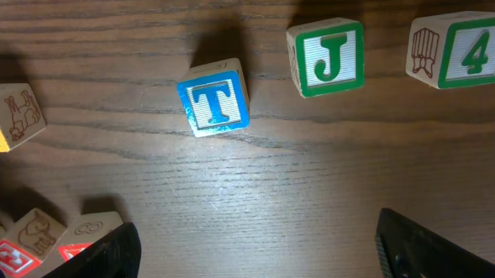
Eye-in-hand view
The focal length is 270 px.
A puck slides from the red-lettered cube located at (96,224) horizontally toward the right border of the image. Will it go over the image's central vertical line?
yes
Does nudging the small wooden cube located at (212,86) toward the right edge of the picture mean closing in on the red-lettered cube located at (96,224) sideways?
no
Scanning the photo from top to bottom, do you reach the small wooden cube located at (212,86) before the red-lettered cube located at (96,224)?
yes
